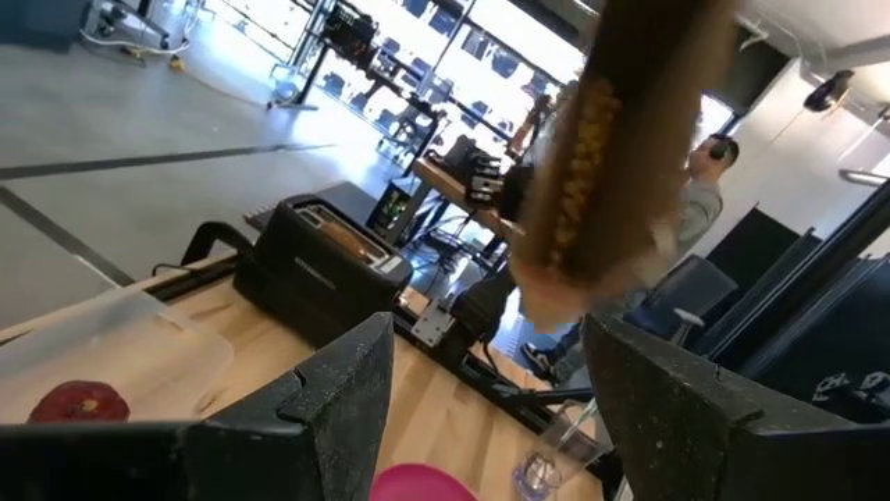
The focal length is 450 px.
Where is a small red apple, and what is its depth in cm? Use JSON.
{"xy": [78, 404], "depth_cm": 34.7}
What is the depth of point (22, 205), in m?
1.73
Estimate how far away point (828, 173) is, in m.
3.94
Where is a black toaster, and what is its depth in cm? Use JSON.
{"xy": [323, 258], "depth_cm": 64.2}
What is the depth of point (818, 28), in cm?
349.2
